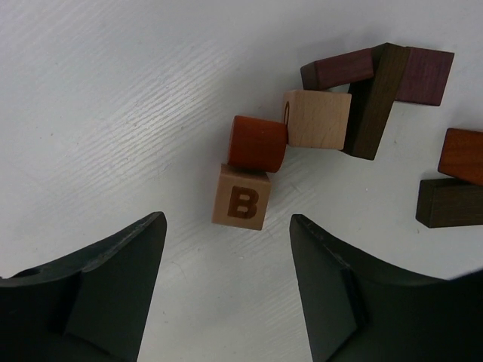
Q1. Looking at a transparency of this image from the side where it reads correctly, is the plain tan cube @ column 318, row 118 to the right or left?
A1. Right

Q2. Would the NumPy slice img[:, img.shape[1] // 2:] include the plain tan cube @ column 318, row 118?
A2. Yes

